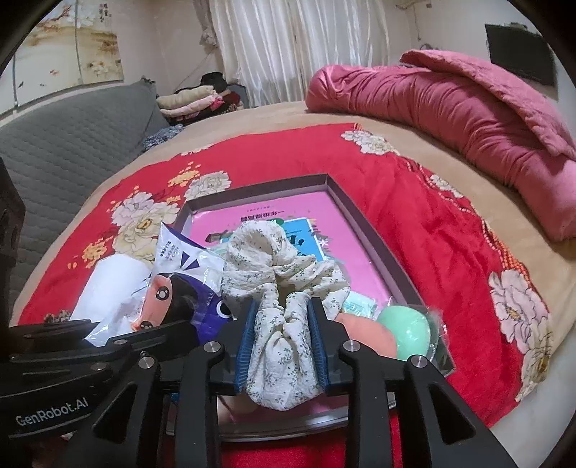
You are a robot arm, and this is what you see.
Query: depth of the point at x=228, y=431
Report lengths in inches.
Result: 3.9
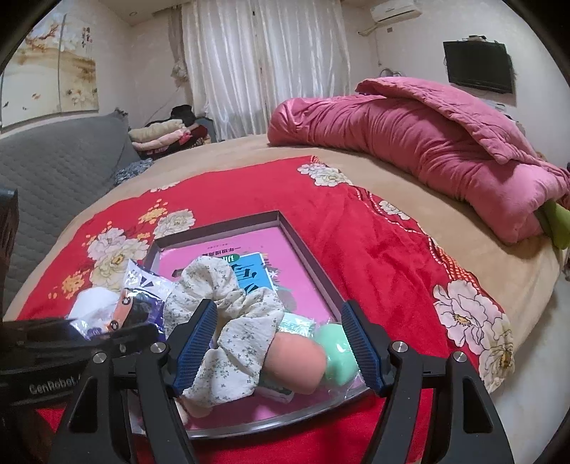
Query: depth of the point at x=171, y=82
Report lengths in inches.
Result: 77.0
